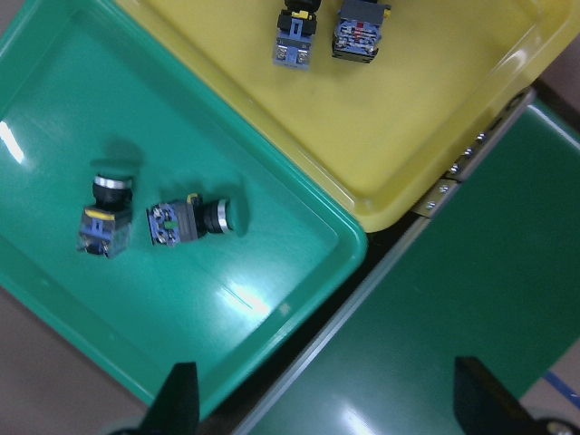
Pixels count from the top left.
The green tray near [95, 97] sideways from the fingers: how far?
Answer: Best guess: 18 cm left.
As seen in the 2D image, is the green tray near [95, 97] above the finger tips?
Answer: Yes.
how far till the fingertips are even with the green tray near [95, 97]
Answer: Estimated 21 cm.
